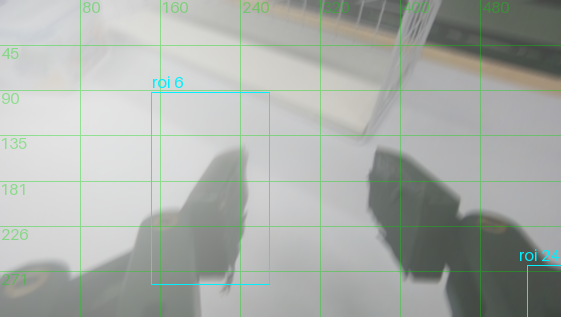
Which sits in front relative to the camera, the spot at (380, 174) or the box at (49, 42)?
spot at (380, 174)

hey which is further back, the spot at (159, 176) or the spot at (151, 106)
spot at (151, 106)

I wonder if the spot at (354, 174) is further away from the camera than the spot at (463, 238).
Yes

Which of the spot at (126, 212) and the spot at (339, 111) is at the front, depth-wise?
spot at (126, 212)

